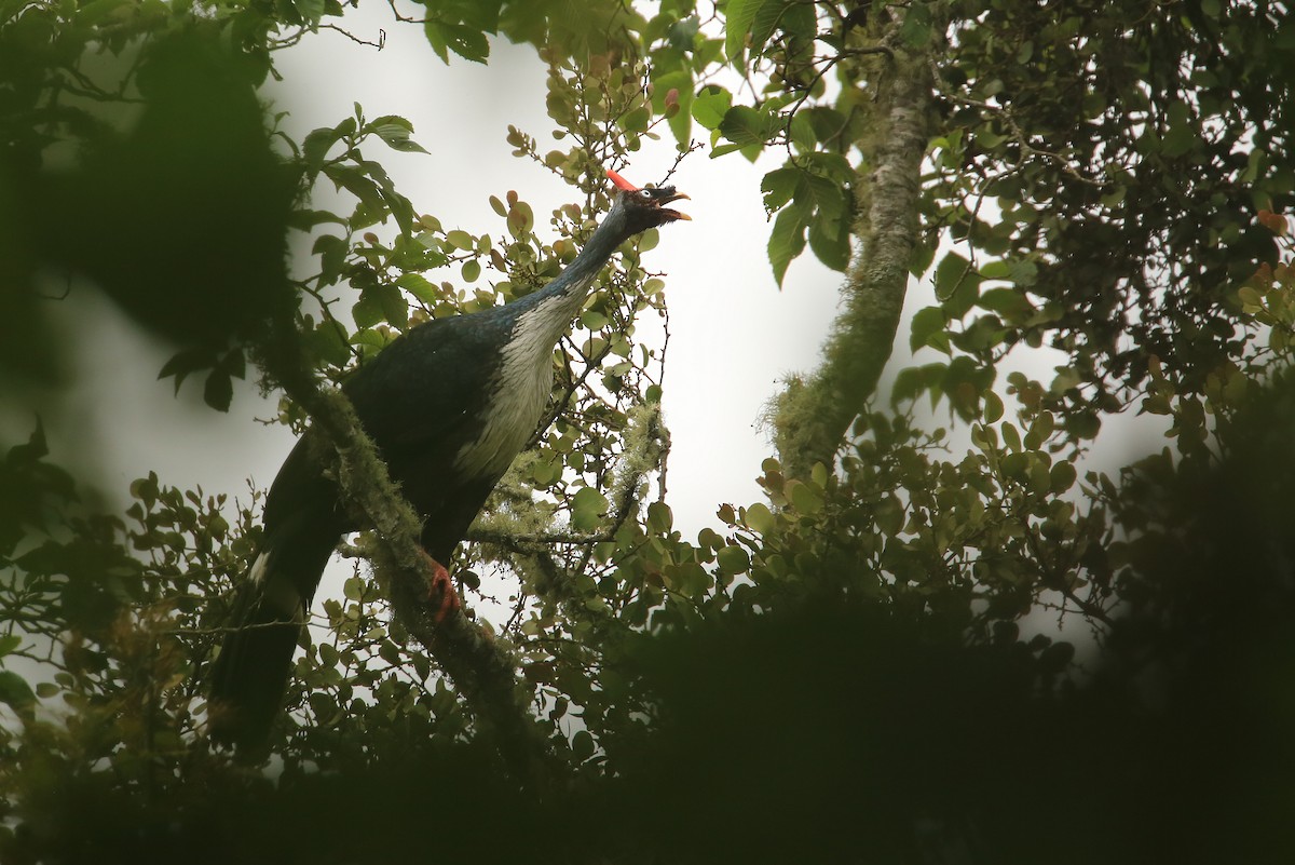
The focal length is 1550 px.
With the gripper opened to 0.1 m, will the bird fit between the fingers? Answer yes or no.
No.

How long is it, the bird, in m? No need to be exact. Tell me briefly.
Maybe 0.9 m.

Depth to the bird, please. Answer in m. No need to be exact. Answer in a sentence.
It's 2.0 m away.

